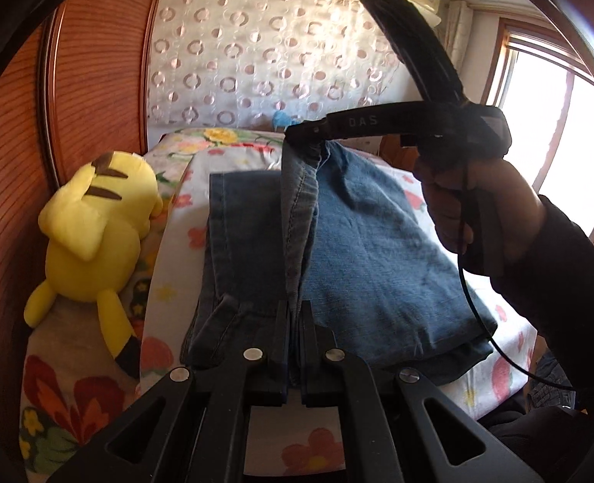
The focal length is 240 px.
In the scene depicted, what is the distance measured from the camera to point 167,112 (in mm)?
1660

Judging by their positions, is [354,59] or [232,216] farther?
[354,59]

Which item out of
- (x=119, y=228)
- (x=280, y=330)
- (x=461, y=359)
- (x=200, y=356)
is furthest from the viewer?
(x=119, y=228)

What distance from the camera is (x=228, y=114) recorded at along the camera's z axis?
1834mm

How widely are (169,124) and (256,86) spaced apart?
850mm

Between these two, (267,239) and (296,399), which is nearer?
(296,399)

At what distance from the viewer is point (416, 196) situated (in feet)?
1.52

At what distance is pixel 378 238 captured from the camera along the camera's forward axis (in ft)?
0.76

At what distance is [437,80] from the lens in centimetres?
9.8

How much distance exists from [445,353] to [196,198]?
33.2 centimetres

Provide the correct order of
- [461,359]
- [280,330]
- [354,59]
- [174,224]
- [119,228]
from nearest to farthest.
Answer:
[280,330], [461,359], [174,224], [119,228], [354,59]

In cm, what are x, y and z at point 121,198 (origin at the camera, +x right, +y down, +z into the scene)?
(-38.4, -9.9, 41.2)

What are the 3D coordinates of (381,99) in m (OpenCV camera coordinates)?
(0.827, -1.410, 1.939)

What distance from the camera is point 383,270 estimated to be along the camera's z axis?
205mm

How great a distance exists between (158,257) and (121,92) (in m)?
0.96

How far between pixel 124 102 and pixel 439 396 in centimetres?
119.2

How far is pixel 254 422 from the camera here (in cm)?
12.2

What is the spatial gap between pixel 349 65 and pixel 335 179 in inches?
84.07

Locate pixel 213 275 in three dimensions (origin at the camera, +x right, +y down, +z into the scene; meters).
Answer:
(-0.070, 0.029, 0.191)

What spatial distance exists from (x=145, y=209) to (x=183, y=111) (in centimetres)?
173.6

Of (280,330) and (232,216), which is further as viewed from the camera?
(232,216)

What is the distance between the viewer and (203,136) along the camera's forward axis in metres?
1.15

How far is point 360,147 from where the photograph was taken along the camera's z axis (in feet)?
7.31
